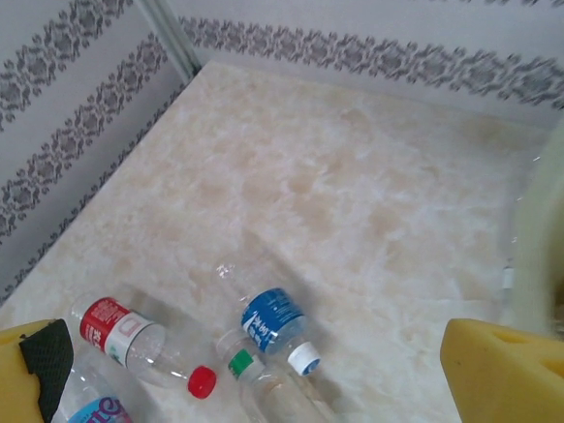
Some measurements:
Q1. Camera's view: is rightward or leftward the way to push the blue-label bottle at column 275, row 319 so it ends up touching the red-label bottle at column 129, row 334?
A1. leftward

Q2. If the image is cropped to the columns between its left edge and the green-banded bottle at column 252, row 374's center, is the red-label bottle at column 129, row 334's center inside the crop?
A2. yes

